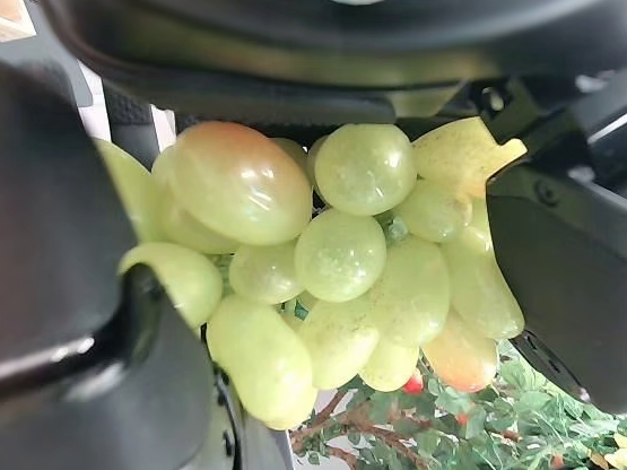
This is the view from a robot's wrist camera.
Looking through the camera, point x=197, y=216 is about 3.1 in away.
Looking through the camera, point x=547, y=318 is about 2.8 in away.
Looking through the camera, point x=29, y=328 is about 1.8 in away.
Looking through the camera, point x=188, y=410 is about 2.6 in away.
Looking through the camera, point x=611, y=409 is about 2.7 in away.
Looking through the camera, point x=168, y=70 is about 2.2 in away.
